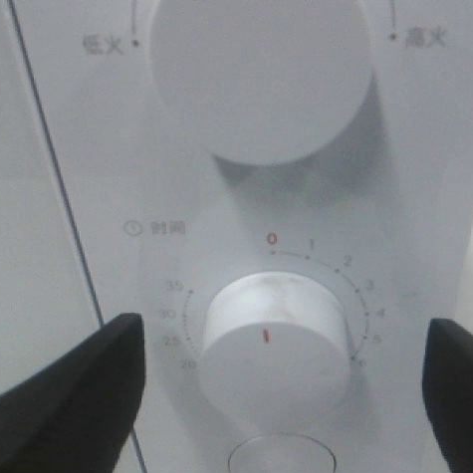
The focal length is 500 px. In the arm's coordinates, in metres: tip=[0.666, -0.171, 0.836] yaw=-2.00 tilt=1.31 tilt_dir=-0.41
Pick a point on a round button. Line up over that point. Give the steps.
Round button: pixel (281, 459)
Going straight down, the gripper lands at: (289, 350)
Offset right in the image ≈ -0.006 m
Offset up in the image ≈ 0.007 m (measured parallel to the ground, though from here the point appears below the landing spot)
Image right, in the arm's axes = (cos(yaw), sin(yaw)) = (cos(-2.00), sin(-2.00)) = (-0.416, -0.909)
Image up, in the arm's axes = (-sin(yaw), cos(yaw)) = (0.909, -0.416)
Move = offset right * image right + offset up * image up = -0.006 * (-0.416, -0.909) + 0.007 * (0.909, -0.416) = (0.009, 0.003) m
New position = tip + move = (0.666, -0.171) + (0.009, 0.003) = (0.675, -0.168) m
Distance to move = sqrt(0.009^2 + 0.003^2) = 0.009 m
Lined up to begin with (within 0.02 m)? 0.009 < 0.02, so yes
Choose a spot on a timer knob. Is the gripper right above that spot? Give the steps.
Timer knob: pixel (279, 354)
Going straight down, the gripper lands at: (289, 350)
Offset right in the image ≈ -0.002 m
Offset up in the image ≈ -0.004 m
Image right, in the arm's axes = (cos(yaw), sin(yaw)) = (cos(-2.00), sin(-2.00)) = (-0.416, -0.909)
Image up, in the arm's axes = (-sin(yaw), cos(yaw)) = (0.909, -0.416)
Move = offset right * image right + offset up * image up = -0.002 * (-0.416, -0.909) + (-0.004) * (0.909, -0.416) = (-0.003, 0.003) m
New position = tip + move = (0.666, -0.171) + (-0.003, 0.003) = (0.663, -0.168) m
Distance to move = sqrt((-0.003)^2 + 0.003^2) = 0.004 m
Lined up (within 0.02 m)? 0.004 < 0.02, so yes
